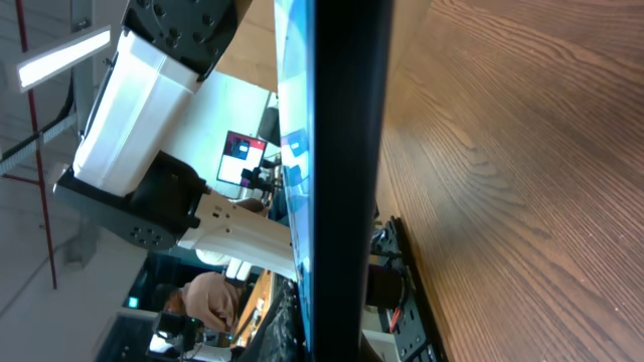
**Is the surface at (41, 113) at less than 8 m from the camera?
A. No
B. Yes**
B. Yes

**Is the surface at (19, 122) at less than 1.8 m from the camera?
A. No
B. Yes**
A. No

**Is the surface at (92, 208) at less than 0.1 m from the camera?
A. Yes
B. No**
B. No

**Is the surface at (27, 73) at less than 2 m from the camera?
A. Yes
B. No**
B. No

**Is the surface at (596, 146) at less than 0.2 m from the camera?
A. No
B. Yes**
A. No

